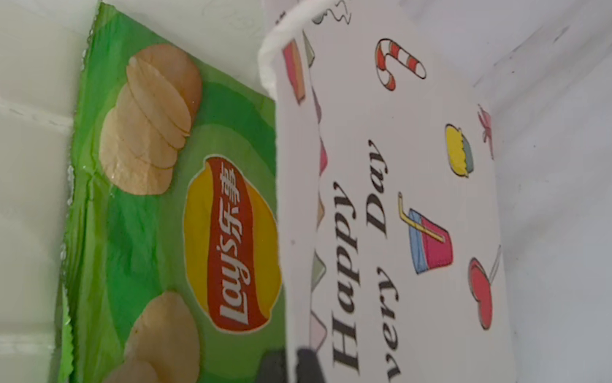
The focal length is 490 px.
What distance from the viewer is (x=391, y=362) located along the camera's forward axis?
155mm

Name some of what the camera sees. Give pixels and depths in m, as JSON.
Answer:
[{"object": "bag", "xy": [406, 213], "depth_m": 0.180}]

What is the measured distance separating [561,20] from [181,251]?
0.335 meters

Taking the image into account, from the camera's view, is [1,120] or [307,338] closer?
[307,338]

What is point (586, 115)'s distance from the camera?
0.356 meters

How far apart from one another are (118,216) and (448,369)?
133mm

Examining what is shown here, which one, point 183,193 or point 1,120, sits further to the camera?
point 183,193

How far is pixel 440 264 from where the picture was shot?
0.652 ft

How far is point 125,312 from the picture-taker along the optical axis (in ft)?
0.605

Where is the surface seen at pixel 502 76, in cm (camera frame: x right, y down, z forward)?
(15.1, -8.5, 37.7)

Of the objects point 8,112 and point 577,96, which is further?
point 577,96

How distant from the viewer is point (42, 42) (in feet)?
0.626

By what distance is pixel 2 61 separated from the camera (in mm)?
179

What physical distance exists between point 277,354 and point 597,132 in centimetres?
33.7

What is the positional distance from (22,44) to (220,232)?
0.110 m

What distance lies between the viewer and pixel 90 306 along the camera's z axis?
178 millimetres

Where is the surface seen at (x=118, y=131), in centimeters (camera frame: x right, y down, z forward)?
(-7.6, -2.3, 19.3)

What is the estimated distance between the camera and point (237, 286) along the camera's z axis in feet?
0.716
